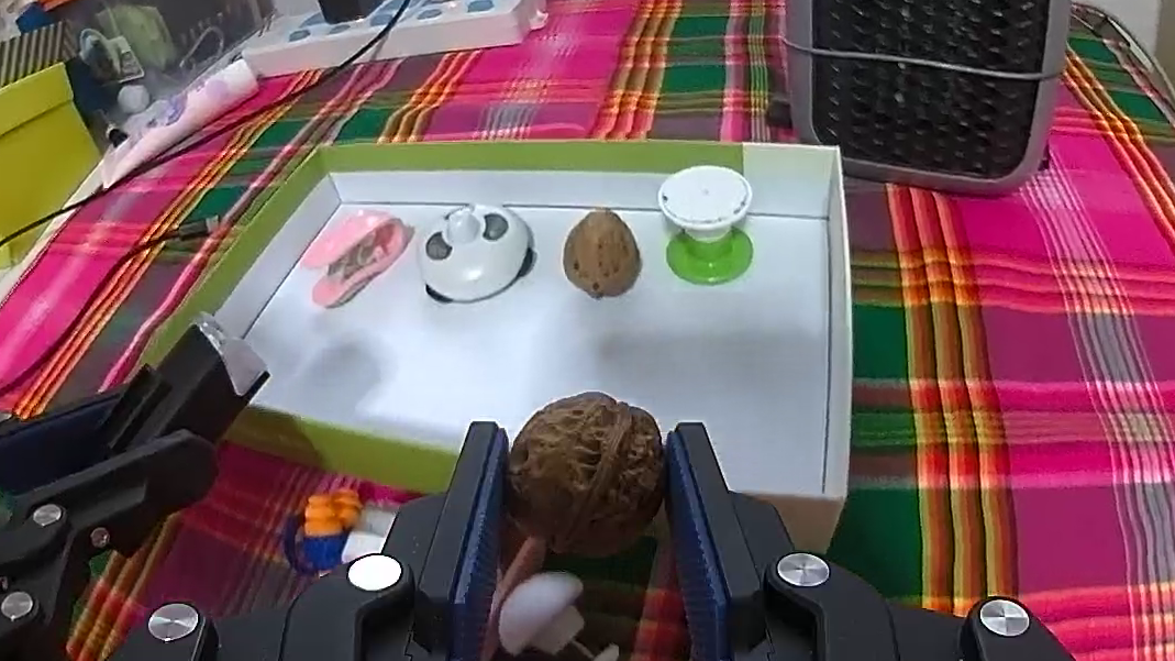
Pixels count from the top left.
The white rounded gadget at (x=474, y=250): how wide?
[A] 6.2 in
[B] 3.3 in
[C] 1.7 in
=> [C]
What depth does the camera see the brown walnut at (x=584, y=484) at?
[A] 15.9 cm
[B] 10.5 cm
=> [B]
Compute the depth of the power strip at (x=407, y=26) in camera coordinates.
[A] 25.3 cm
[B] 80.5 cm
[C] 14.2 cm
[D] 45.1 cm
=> [D]
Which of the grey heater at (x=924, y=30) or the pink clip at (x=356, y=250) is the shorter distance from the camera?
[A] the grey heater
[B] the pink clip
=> [A]
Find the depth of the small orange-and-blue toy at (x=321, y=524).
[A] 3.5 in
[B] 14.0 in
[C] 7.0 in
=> [C]
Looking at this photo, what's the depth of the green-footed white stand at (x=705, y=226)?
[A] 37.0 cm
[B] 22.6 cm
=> [B]
